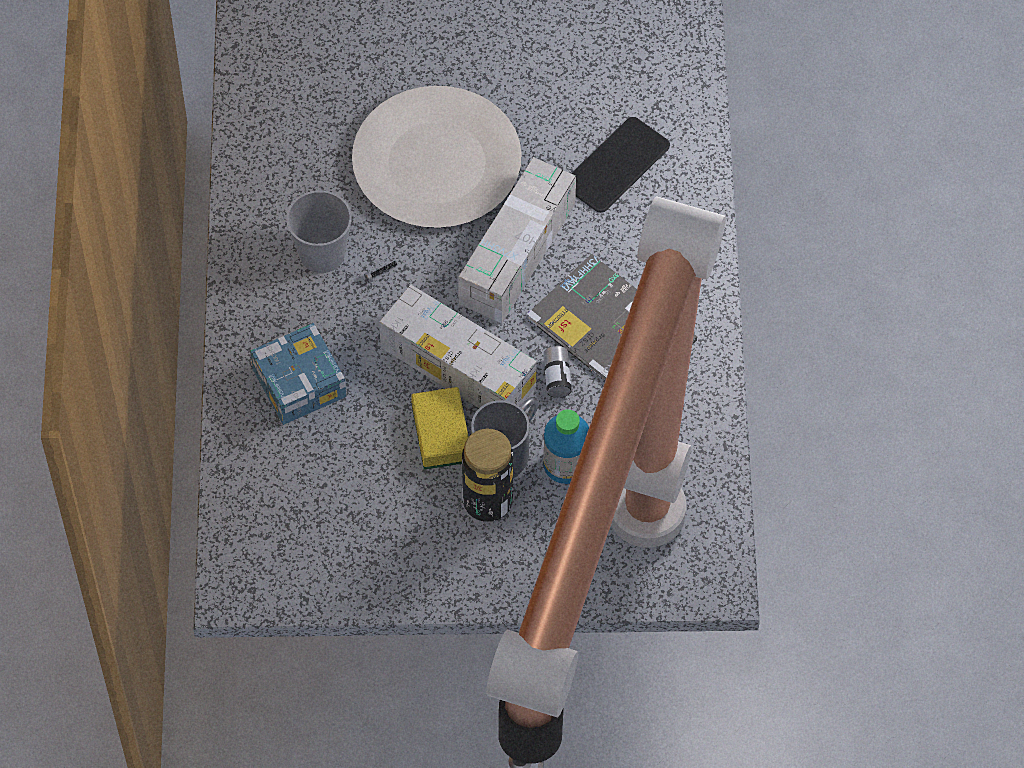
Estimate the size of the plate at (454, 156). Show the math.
True size ≈ 23.3 cm
Opposite edges: (352, 156), (520, 156)
Size in the image = 520 - 352 = 168 px
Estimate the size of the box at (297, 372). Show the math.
True size ≈ 10.8 cm
Opposite edges: (282, 336), (314, 410)
Size in the image = √((314 - 282)² + (410 - 336)²) = 81 px
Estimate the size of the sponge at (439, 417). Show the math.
True size ≈ 10.4 cm
Opposite edges: (434, 390), (448, 465)
Size in the image = √((448 - 434)² + (465 - 390)²) = 76 px
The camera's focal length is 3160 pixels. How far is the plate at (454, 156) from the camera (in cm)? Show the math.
Depth = focal length · true size / size in the image = 3160 · 23.3 / 168 = 438.3 cm
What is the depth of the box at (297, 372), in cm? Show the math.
Depth = focal length · true size / size in the image = 3160 · 10.8 / 81 = 421.3 cm
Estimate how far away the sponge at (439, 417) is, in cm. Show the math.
Depth = focal length · true size / size in the image = 3160 · 10.4 / 76 = 432.4 cm
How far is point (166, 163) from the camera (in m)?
4.881
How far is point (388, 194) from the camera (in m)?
4.360
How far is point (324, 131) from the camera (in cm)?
442.4
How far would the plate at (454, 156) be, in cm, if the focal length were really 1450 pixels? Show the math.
Depth = focal length · true size / size in the image = 1450 · 23.3 / 168 = 201.1 cm
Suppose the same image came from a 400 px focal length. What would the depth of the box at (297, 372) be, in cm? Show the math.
Depth = focal length · true size / size in the image = 400 · 10.8 / 81 = 53.3 cm
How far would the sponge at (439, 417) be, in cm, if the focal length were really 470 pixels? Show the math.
Depth = focal length · true size / size in the image = 470 · 10.4 / 76 = 64.3 cm
